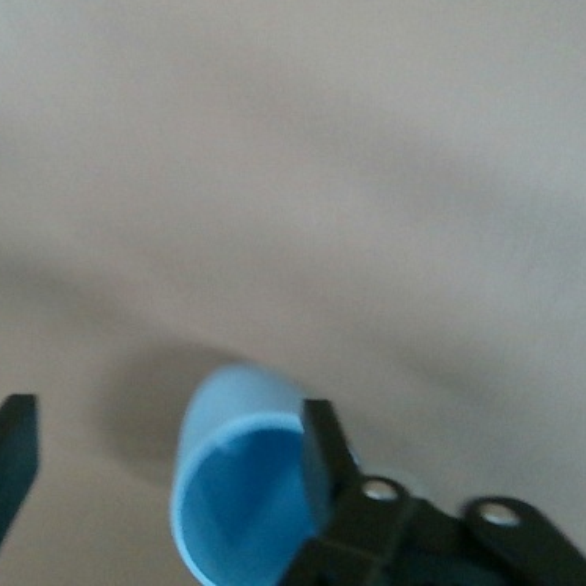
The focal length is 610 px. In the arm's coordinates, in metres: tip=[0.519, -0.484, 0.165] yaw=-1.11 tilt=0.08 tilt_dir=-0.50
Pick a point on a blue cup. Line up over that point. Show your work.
Blue cup: at (242, 522)
Spot straight below the gripper: (170, 317)
Offset right in the image ≈ 0.033 m
Offset up in the image ≈ -0.087 m
Image right, in the arm's axes = (cos(yaw), sin(yaw)) = (cos(-1.11), sin(-1.11)) = (0.445, -0.896)
Image up, in the arm's axes = (-sin(yaw), cos(yaw)) = (0.896, 0.445)
Move = offset right × image right + offset up × image up = 0.033 × (0.445, -0.896) + (-0.087) × (0.896, 0.445) = (-0.063, -0.068) m
New position = tip + move = (0.519, -0.484) + (-0.063, -0.068) = (0.456, -0.552) m
Length of the move = √((-0.063)² + (-0.068)²) = 0.093 m
Lined up to begin with (within 0.02 m)? 0.093 ≥ 0.02, so no
